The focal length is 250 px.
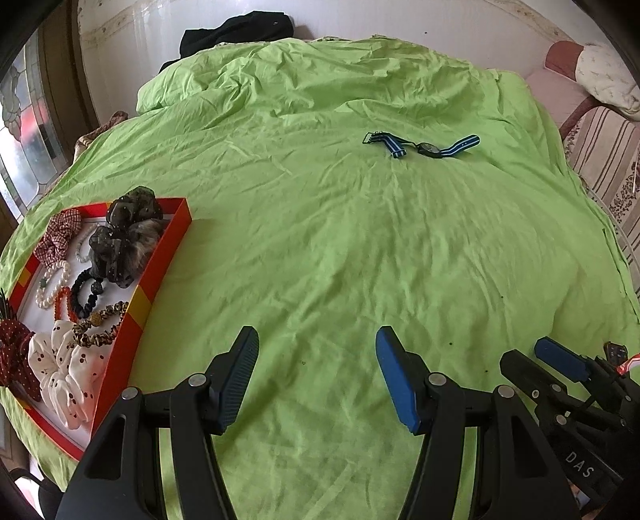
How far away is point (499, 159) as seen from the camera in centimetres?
33.5

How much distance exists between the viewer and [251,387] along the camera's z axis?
0.468 feet

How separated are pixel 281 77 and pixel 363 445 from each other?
574 millimetres

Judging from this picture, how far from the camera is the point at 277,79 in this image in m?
0.393

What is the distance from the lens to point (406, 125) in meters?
0.387

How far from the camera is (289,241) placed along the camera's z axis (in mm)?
223

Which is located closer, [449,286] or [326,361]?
[326,361]

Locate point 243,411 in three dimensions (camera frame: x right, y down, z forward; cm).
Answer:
(-4.8, 9.1, 13.1)

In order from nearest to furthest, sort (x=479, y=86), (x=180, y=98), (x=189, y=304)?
(x=189, y=304), (x=479, y=86), (x=180, y=98)

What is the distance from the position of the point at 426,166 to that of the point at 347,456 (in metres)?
0.375

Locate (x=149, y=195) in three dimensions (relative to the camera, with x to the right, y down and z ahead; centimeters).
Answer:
(-17.2, -7.3, 19.9)

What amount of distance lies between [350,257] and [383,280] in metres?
0.035

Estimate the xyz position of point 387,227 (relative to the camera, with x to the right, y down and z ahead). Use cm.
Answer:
(6.9, -4.0, 23.7)

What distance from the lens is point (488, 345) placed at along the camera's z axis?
163mm

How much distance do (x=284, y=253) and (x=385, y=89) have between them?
417 mm

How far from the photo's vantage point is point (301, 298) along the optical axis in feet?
0.619

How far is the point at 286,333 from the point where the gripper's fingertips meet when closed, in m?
0.048

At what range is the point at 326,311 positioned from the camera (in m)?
0.183

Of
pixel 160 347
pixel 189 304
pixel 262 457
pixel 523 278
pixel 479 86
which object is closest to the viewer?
pixel 262 457

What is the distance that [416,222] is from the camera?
248 mm

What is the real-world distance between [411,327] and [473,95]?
20.93 inches

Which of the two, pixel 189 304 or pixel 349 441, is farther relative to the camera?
pixel 189 304

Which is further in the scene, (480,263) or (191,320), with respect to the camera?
(480,263)

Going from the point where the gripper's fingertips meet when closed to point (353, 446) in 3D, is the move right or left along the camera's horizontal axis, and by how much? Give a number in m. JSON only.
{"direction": "right", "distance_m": 0.021}

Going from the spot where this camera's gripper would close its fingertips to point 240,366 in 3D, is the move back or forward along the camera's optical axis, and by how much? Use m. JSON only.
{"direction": "back", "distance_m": 0.041}

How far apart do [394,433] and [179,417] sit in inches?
5.02

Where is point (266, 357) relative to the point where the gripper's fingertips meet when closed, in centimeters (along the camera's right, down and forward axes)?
(-3.5, 2.7, 2.7)
